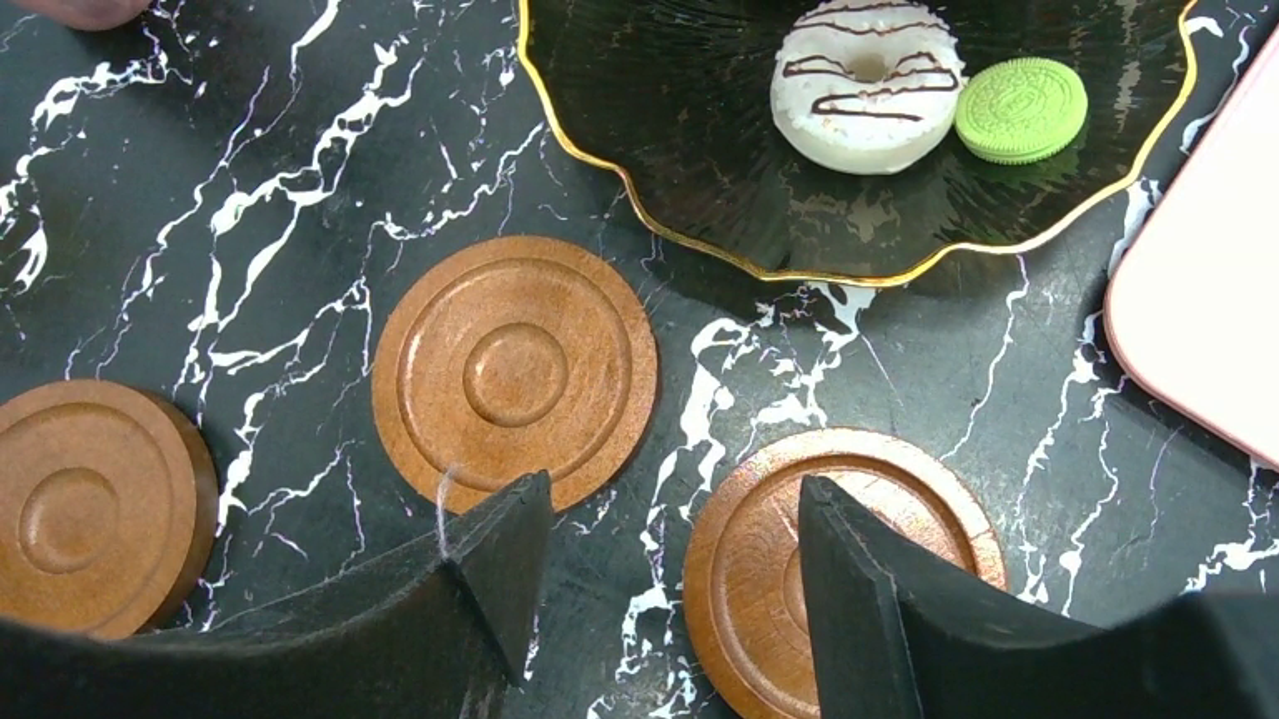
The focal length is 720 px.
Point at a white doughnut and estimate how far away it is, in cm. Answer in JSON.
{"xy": [869, 67], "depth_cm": 25.9}
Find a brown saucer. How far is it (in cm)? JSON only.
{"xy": [747, 616], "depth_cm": 24.7}
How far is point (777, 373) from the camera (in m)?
0.272
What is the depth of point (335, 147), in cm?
30.6
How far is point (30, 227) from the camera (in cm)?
31.1
